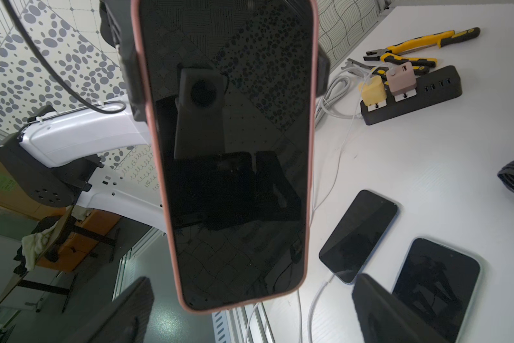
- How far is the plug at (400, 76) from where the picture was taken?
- about 39.7 cm
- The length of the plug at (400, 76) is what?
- about 6.2 cm
